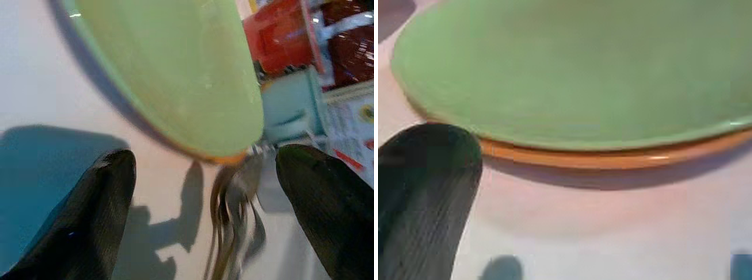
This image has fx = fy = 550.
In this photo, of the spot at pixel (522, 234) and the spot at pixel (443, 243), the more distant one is the spot at pixel (522, 234).
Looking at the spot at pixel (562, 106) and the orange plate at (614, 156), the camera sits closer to the orange plate at (614, 156).
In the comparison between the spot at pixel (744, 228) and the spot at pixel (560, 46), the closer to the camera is the spot at pixel (744, 228).
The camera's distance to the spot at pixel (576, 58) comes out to 27.6 centimeters.
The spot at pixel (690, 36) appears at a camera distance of 26.9 centimeters.
